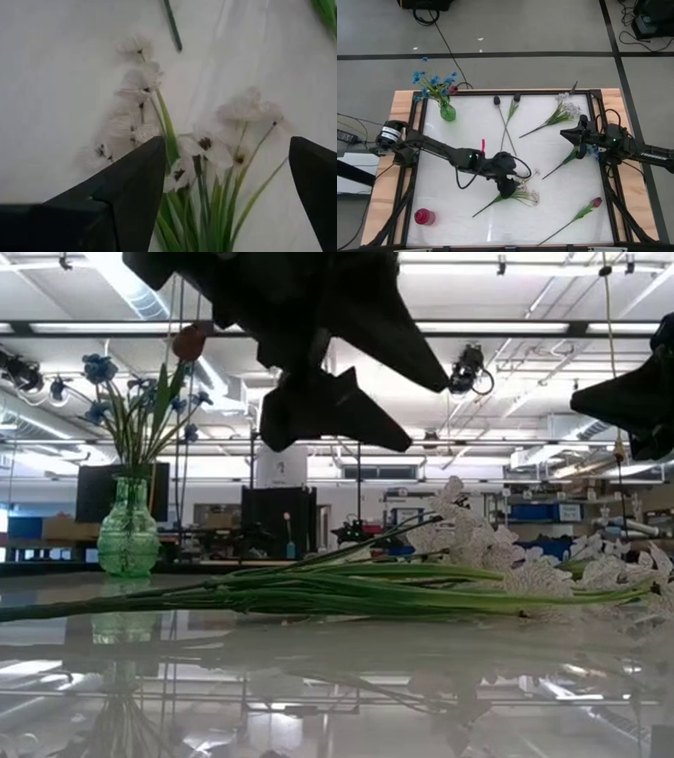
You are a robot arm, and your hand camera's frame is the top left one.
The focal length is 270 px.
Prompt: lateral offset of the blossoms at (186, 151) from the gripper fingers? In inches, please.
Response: Close to 1in left.

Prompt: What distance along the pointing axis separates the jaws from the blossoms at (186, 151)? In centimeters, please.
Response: Estimated 8cm.

